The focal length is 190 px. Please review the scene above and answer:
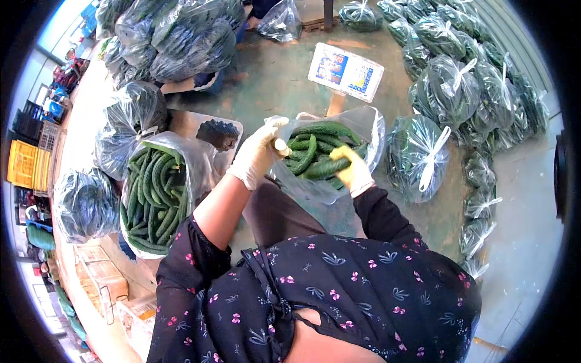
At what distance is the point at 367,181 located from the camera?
416mm

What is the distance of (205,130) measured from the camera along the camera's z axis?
859 mm

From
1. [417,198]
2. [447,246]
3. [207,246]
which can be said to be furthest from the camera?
[447,246]

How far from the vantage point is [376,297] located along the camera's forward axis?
147mm

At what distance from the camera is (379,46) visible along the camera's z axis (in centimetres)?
93.4

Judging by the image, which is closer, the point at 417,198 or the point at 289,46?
the point at 417,198

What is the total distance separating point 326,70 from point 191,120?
0.69 m

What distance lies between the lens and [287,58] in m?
0.98

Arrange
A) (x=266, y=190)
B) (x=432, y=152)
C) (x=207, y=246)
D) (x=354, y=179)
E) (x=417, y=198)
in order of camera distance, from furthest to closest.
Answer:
1. (x=417, y=198)
2. (x=432, y=152)
3. (x=354, y=179)
4. (x=266, y=190)
5. (x=207, y=246)

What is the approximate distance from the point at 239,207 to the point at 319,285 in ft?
0.66

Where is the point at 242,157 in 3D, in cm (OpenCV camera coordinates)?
(-8.0, -3.6, 33.9)

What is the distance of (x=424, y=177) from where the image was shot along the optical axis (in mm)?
531

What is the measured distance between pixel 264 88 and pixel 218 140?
0.41 meters

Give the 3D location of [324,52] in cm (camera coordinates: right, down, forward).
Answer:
(12.9, -42.0, 51.1)

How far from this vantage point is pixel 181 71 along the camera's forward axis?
767 millimetres

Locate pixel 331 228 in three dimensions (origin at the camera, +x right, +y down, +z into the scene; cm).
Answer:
(21.2, 24.0, 82.2)

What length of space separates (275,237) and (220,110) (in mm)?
889

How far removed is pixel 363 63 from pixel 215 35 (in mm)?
680

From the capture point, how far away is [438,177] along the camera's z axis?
1.821 feet

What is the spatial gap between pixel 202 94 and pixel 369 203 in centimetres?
117.3

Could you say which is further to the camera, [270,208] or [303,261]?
[270,208]

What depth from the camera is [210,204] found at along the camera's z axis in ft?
0.92

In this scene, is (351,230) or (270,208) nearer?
(270,208)
